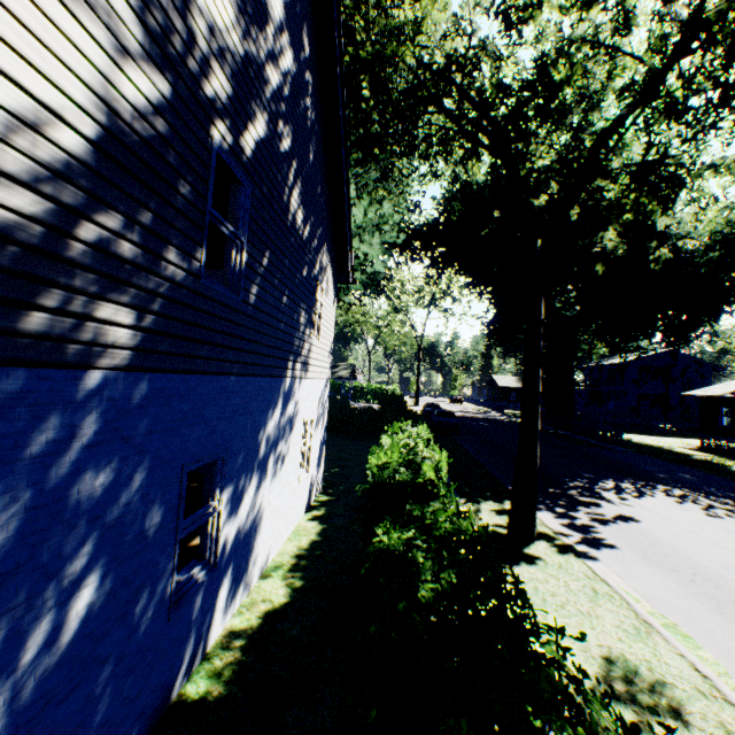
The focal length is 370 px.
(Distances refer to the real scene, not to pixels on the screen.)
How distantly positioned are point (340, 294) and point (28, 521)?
51.6 ft

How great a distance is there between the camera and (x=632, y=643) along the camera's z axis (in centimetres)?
526

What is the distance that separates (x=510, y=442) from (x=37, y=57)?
27065mm

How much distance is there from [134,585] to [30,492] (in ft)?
4.99

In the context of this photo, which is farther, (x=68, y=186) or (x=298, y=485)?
(x=298, y=485)

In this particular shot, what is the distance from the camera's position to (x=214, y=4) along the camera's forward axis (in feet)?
12.4

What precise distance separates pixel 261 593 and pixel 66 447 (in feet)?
15.6

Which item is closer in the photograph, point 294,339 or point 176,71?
point 176,71

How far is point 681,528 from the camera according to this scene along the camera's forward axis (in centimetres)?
1053

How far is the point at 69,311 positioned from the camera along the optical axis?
239 cm

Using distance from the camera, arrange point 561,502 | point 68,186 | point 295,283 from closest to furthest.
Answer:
1. point 68,186
2. point 295,283
3. point 561,502

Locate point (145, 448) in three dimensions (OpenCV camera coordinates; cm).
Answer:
(-195, 71, 322)

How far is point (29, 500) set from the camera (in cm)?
221

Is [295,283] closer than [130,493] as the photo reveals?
No

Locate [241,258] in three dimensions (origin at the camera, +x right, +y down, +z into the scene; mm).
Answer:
(-1667, -1438, 4871)

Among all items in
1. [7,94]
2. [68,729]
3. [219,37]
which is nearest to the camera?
[7,94]

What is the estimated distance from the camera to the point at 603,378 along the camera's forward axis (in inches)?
2004

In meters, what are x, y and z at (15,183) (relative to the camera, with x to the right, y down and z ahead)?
(-1.92, -1.01, 2.01)

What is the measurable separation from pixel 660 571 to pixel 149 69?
453 inches

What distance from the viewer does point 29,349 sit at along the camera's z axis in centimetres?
215

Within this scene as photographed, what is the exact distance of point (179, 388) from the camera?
3.67 meters

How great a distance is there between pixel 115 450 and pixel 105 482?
0.79 ft

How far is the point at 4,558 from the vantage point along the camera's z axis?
6.85 ft
